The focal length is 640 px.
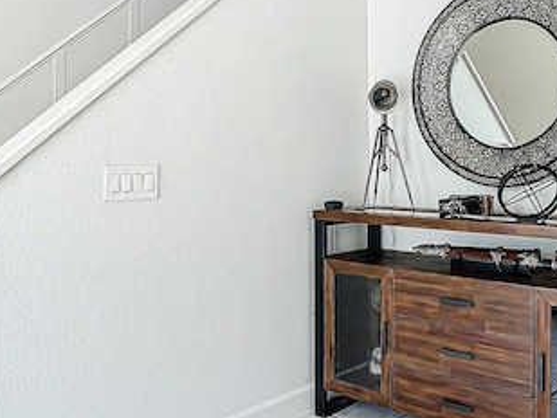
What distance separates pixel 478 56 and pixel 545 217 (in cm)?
84

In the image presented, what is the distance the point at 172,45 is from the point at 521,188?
5.14 feet

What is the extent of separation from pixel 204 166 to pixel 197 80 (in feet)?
1.11

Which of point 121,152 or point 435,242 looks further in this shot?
point 435,242

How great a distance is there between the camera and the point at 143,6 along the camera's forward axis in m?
3.79

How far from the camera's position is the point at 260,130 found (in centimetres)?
277

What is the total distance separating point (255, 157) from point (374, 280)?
0.73 meters

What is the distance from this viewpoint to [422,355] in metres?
2.56

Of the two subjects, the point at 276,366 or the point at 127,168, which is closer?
the point at 127,168

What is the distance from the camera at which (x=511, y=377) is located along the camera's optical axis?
2284 millimetres

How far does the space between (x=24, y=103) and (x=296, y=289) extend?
1.67 meters

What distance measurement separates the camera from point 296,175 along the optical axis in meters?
2.94

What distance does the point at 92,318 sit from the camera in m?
2.29

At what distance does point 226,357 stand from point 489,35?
1785mm

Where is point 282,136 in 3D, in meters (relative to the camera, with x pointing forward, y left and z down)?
(2.87, -0.02, -0.33)

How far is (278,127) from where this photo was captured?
2851mm

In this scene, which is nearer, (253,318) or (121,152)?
(121,152)

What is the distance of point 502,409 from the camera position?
2319 millimetres

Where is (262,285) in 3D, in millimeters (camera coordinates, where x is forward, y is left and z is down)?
(2824, 63, 324)

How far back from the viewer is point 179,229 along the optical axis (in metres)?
2.51

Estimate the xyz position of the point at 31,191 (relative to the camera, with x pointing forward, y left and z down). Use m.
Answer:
(2.11, 0.77, -0.06)
